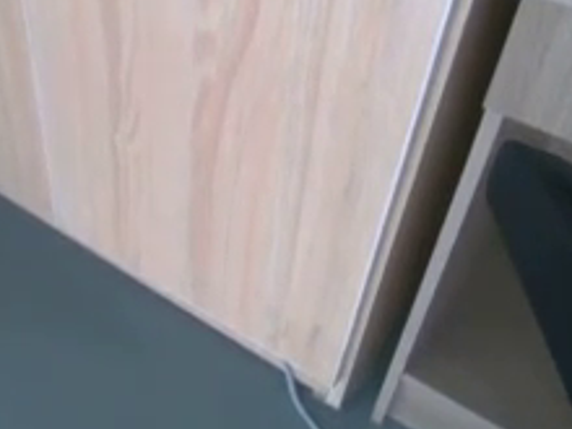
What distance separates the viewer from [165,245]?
0.952 metres

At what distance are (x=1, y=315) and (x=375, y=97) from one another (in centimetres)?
57.3

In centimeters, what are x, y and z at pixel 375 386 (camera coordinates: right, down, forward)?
(9.9, 19.5, 102.5)

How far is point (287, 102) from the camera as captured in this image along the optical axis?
2.364ft

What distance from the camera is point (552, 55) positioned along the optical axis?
602mm

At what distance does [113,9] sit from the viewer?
747mm

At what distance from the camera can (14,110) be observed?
3.061 feet

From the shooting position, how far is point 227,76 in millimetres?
734

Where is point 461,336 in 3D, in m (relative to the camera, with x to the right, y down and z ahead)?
(0.184, 0.131, 0.990)

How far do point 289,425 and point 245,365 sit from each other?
0.085m

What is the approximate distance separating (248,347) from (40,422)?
0.834 feet

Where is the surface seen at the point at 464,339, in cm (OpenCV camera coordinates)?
(18.6, 13.4, 98.9)

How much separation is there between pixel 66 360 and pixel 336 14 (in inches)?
21.99

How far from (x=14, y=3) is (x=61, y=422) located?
0.469 metres

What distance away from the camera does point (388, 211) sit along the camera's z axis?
0.750 m

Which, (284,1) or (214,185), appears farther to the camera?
(214,185)

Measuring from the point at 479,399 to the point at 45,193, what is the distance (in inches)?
21.04

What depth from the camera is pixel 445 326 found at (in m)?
0.995

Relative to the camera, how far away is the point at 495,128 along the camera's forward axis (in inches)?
26.49
